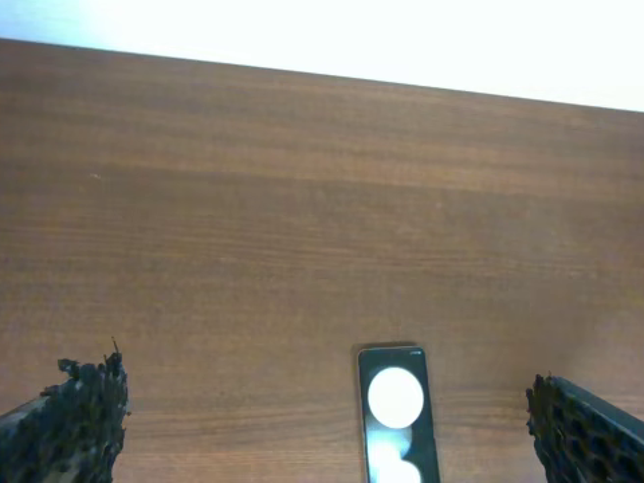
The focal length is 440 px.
The estimated depth of the surface at <165, 428> from the camera is 395 millimetres.
From the camera's viewpoint, the closer of the surface at <219, 86> and the surface at <59, 305> is the surface at <59, 305>.
In this image, the depth of the surface at <467, 157> is roughly 543 millimetres.
